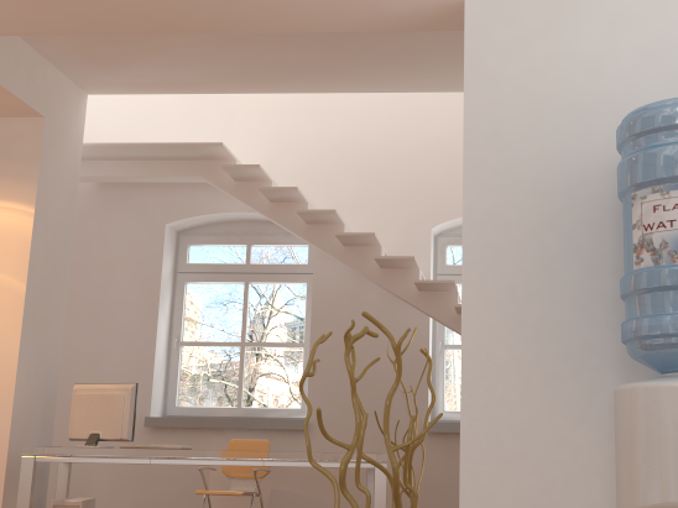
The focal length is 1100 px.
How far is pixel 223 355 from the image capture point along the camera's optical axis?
451 inches

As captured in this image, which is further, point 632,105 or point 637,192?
point 632,105

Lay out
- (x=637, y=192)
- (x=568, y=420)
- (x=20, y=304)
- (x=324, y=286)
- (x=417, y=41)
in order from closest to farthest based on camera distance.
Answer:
(x=637, y=192) < (x=568, y=420) < (x=417, y=41) < (x=20, y=304) < (x=324, y=286)

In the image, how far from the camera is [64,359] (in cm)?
951

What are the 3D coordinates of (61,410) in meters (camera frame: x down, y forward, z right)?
(1.29, 9.43, -2.29)

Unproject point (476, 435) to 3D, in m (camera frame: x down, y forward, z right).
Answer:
(0.42, 2.59, 0.32)

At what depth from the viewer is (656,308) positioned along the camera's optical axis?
87.1 inches

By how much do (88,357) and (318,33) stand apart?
384cm

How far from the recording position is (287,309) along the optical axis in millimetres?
11451

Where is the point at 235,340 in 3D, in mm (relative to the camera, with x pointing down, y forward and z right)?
(878, 11474, -1050)

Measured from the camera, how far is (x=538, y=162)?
8.81ft

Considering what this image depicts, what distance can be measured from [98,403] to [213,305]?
4.13 meters

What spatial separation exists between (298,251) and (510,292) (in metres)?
8.94

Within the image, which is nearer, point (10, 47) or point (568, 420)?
point (568, 420)

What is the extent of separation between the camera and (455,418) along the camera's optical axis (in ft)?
30.3

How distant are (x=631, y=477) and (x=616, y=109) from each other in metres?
0.95

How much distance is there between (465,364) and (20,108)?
226 inches

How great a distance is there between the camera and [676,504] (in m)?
2.09

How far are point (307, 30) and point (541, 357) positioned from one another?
12.3ft

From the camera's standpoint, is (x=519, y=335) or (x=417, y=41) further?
(x=417, y=41)

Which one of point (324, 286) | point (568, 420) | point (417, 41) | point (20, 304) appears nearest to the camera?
point (568, 420)

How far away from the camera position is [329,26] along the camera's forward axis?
591cm

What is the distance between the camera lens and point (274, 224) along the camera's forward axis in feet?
32.2
